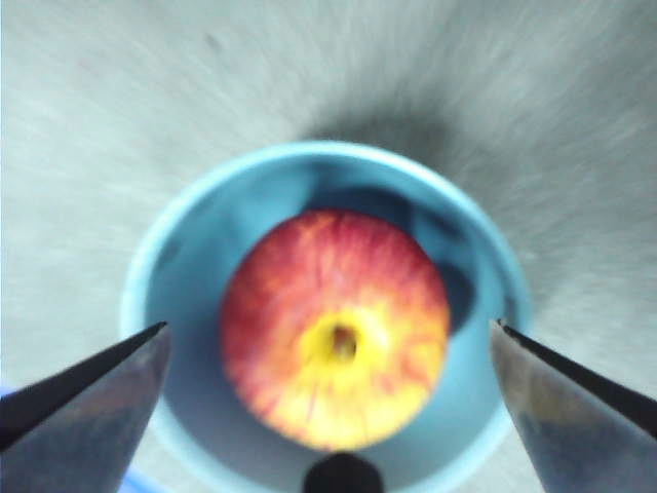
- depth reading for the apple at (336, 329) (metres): 0.133
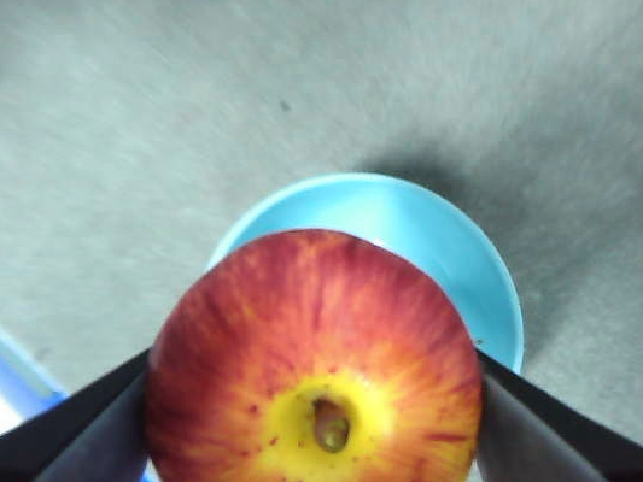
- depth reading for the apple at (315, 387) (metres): 0.094
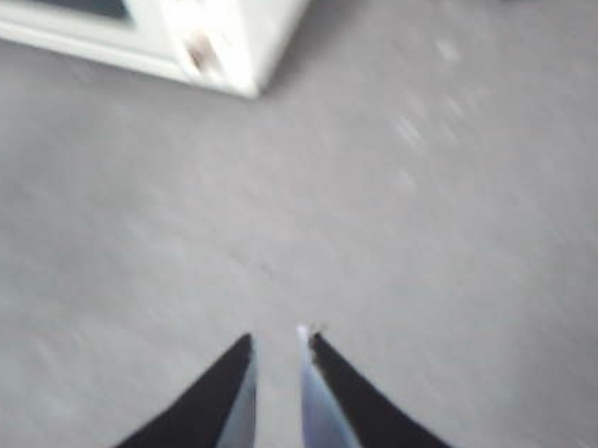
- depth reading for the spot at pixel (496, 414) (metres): 0.406
